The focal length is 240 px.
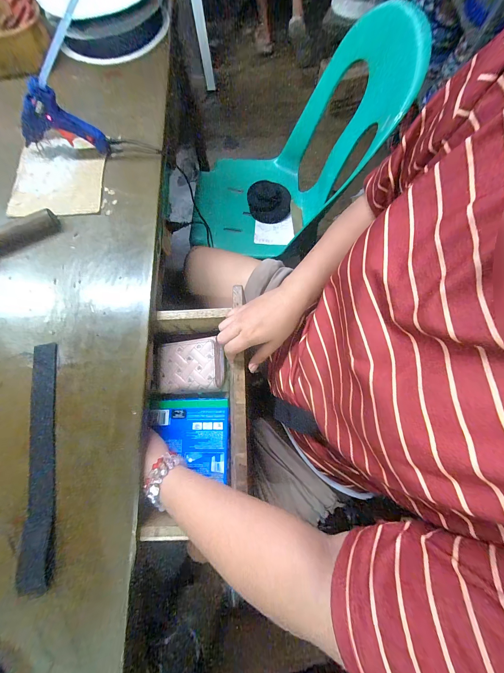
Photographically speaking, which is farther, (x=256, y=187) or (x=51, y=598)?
(x=256, y=187)

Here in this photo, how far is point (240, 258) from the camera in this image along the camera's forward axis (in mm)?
524

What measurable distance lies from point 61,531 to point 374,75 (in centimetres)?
108.5

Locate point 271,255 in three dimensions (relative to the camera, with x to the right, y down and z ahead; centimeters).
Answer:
(5.6, -22.9, 67.4)

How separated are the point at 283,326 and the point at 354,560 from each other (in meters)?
0.23

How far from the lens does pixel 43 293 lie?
0.37 m

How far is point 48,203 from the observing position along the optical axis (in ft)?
1.35

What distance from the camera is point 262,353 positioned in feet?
1.07

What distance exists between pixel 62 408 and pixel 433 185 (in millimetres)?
465

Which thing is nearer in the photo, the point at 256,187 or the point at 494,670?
the point at 494,670

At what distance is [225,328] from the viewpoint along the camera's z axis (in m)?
0.33

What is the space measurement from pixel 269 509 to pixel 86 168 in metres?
0.60

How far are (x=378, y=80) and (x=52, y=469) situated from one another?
105.1 centimetres

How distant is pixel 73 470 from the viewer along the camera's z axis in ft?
0.98

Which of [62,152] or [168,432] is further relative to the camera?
[62,152]

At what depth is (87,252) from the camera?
0.39 meters

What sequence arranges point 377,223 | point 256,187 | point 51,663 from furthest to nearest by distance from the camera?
point 256,187 → point 51,663 → point 377,223

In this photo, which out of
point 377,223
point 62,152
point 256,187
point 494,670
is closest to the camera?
point 494,670

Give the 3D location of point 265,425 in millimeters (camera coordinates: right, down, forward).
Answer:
(25, 160, 423)

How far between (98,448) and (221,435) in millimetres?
162

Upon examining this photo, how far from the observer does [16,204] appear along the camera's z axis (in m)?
0.41

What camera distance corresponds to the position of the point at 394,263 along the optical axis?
0.18 metres

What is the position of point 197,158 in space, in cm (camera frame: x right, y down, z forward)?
(-26.7, -86.6, 117.8)
